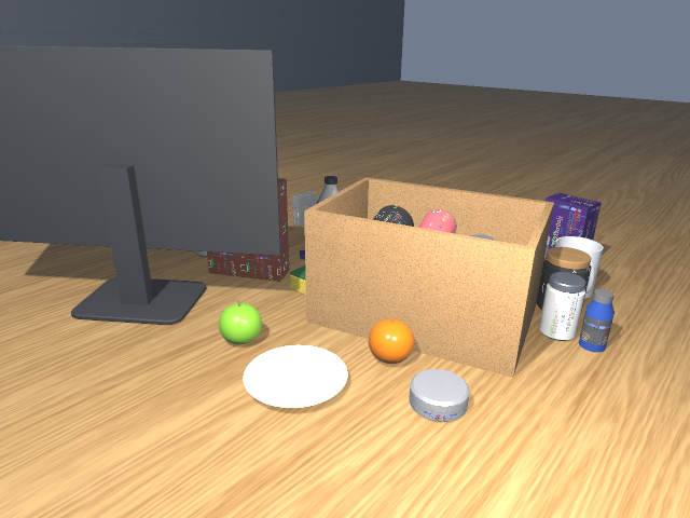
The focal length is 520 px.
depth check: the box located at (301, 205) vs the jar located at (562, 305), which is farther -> It's the box.
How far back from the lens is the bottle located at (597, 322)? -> The camera is 34.5 inches from the bottle located at (597, 322).
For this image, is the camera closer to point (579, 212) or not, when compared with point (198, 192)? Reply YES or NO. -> NO.
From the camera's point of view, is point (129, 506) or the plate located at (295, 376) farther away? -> The plate located at (295, 376), by depth.
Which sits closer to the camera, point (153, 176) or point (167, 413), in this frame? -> Point (167, 413) is in front.
